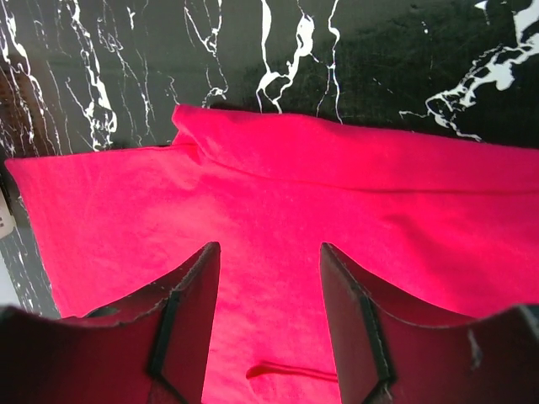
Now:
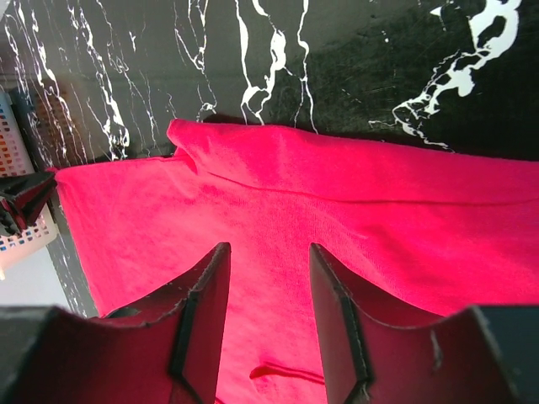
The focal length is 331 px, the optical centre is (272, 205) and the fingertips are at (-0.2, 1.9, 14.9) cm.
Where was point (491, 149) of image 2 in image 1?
[525, 141]
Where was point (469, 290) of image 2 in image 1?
[493, 279]
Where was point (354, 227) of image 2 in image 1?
[375, 217]
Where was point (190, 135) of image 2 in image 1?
[198, 121]
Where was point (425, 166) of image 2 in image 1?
[456, 156]
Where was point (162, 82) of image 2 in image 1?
[163, 63]
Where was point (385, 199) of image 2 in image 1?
[411, 189]
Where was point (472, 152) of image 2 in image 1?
[506, 143]
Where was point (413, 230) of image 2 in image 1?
[439, 219]
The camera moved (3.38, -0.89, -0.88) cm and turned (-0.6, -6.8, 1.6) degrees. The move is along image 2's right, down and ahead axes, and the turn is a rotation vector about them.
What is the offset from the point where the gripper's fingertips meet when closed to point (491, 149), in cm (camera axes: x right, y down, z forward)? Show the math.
Same point in image 1: (525, 141)
Lens distortion: small
Without the rotation = (525, 141) rotated by (0.6, 6.8, -1.6) degrees = (592, 122)
Shift in x = 592 - 491 = 101 px
Pixels from centre = 592 - 272 = 320 px
Depth = (focal length * move right - pixels from centre * move ahead) / shift = (331 * 3.38 - 320 * (-0.88)) / 101 = (1118.78 - (-281.6)) / 101 = 1400.38 / 101 = 13.9 cm
Right of the camera = (x - centre x) * depth / focal length = (491 - 272) * 13.9 / 331 = 9.2 cm
Down from the camera = (y - centre y) * depth / focal length = (149 - 205) * 13.9 / 331 = -2.4 cm
From the fingertips = (right, down, depth) - fingertips = (9.2, -2.4, 13.9) - (-0.2, 1.9, 14.9) = (9.4, -4.3, -1.0) cm
Between the fingers? no
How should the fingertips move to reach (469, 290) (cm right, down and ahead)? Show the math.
Same point in image 1: (493, 279)
Lens distortion: small
Without the rotation = (493, 279) rotated by (0.6, 6.8, -1.6) degrees = (557, 275)
Shift in x = 557 - 469 = 88 px
Pixels from centre = 557 - 272 = 285 px
Depth = (focal length * move right - pixels from centre * move ahead) / shift = (331 * 3.38 - 285 * (-0.88)) / 88 = (1118.78 - (-250.8)) / 88 = 1369.58 / 88 = 15.6 cm
Right of the camera = (x - centre x) * depth / focal length = (469 - 272) * 15.6 / 331 = 9.3 cm
Down from the camera = (y - centre y) * depth / focal length = (290 - 205) * 15.6 / 331 = 4.0 cm
From the fingertips = (right, down, depth) - fingertips = (9.3, 4.0, 15.6) - (-0.2, 1.9, 14.9) = (9.5, 2.1, 0.7) cm
Between the fingers? no
